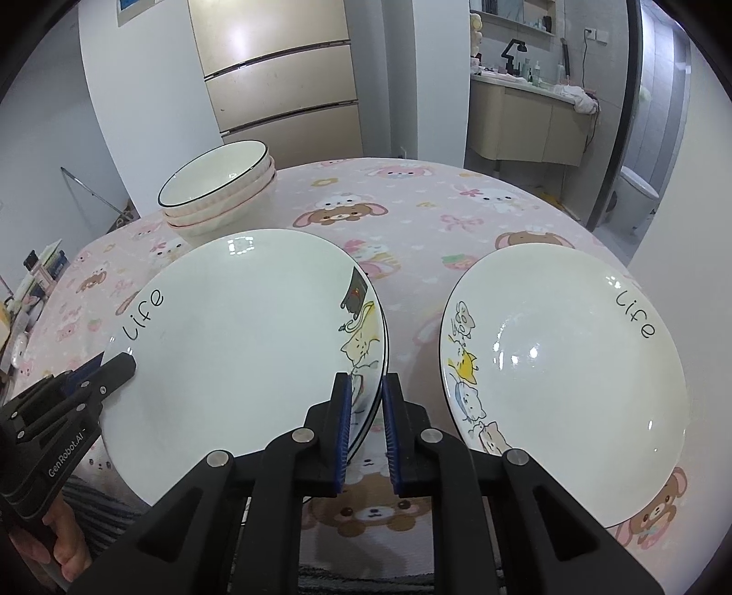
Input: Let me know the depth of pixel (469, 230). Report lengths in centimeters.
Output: 26 cm
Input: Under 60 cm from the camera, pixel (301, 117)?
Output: Nope
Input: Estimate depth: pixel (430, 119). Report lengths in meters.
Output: 0.97 m
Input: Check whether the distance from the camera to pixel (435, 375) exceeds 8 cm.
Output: Yep
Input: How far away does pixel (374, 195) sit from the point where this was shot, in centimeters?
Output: 31 cm
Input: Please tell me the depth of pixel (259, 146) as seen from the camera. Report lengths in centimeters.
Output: 23 cm
